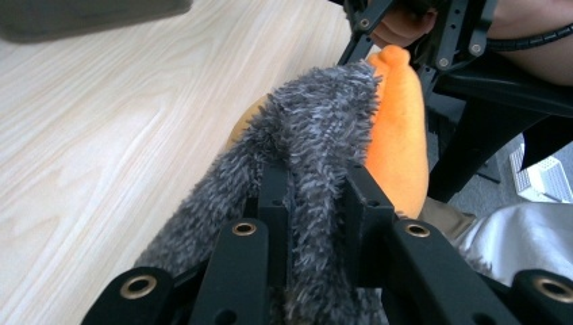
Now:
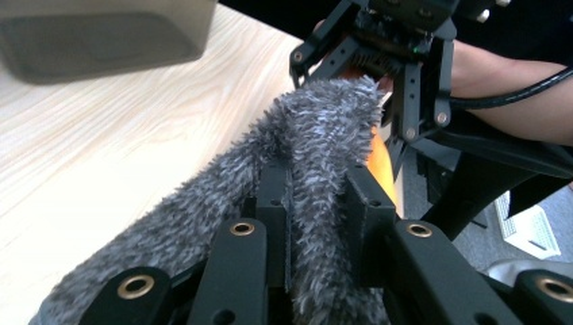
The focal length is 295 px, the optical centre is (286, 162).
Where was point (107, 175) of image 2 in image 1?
[98, 128]
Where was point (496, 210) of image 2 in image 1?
[511, 165]
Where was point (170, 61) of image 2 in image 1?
[157, 15]
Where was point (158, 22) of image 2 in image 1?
out of view
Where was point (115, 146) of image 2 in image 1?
[105, 101]
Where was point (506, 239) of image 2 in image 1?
[519, 193]
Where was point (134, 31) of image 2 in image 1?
out of view
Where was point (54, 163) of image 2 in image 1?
[46, 118]
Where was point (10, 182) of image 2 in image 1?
[4, 137]
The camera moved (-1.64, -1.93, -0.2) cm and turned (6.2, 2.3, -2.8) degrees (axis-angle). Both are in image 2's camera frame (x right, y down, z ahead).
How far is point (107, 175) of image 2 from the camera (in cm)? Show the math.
Same point in image 1: (98, 128)
Lens distortion: small
Without the rotation = (98, 128) rotated by (-6.2, -2.3, 2.8) degrees = (84, 150)
Disparity in y = 150 − 175 = -25 px
Pixels from centre = 150 − 162 = -12 px
Depth = (focal length × move down − pixels from centre × move ahead) ÷ disparity = (295 × (-1.93) − (-12) × (-0.2)) ÷ (-25) = (-569.35 − 2.4) ÷ (-25) = -571.75 ÷ (-25) = 22.9 cm
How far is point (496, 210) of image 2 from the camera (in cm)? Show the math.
Same point in image 1: (511, 165)
Lens distortion: small
Without the rotation = (511, 165) rotated by (-6.2, -2.3, 2.8) degrees = (494, 207)
Disparity in y = 207 − 210 = -3 px, too small to triangulate
Depth ≈ 145.5 cm
